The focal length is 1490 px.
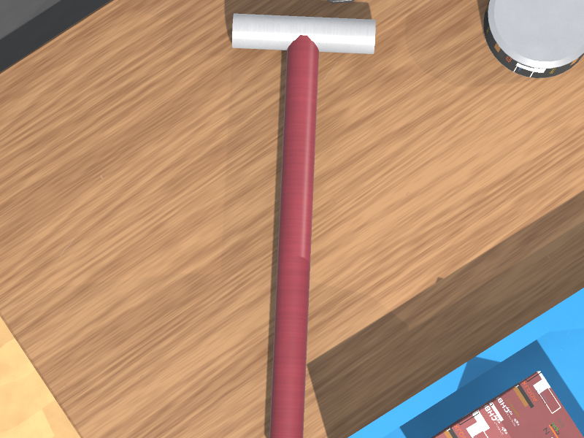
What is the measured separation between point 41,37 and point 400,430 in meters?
0.451

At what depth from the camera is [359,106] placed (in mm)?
1165

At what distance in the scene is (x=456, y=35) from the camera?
1.176m

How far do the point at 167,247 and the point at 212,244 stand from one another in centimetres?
3.5

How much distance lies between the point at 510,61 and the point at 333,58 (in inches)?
5.41

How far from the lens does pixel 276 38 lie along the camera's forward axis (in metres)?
1.150

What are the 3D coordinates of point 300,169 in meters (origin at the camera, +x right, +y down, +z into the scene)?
(0.006, -0.037, 1.129)

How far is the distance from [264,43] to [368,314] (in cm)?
22.4

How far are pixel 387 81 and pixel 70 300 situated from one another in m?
0.299

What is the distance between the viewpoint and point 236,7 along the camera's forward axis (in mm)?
1179

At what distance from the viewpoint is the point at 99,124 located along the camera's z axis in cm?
116.1

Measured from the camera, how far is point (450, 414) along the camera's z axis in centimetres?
111.8

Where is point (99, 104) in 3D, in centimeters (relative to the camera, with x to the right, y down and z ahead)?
(-15.0, -8.9, 116.4)

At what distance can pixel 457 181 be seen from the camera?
115.4 centimetres

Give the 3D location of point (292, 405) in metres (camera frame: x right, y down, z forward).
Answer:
(0.000, 0.137, 1.096)

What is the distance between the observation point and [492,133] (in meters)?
1.162

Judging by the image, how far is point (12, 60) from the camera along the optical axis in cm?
126.7

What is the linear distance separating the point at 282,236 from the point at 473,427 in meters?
0.210
